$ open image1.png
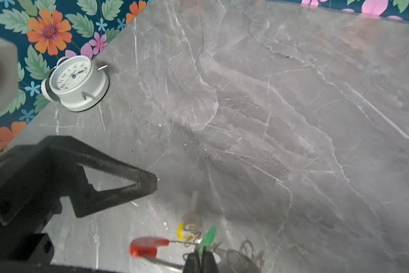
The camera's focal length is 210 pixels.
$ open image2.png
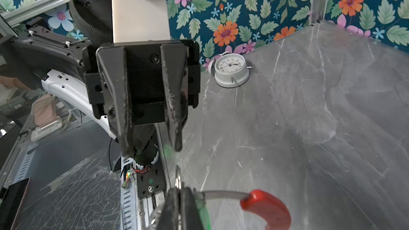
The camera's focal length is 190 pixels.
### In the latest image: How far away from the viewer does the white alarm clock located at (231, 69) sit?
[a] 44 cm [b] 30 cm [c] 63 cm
c

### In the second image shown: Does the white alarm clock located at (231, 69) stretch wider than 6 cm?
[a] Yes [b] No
a

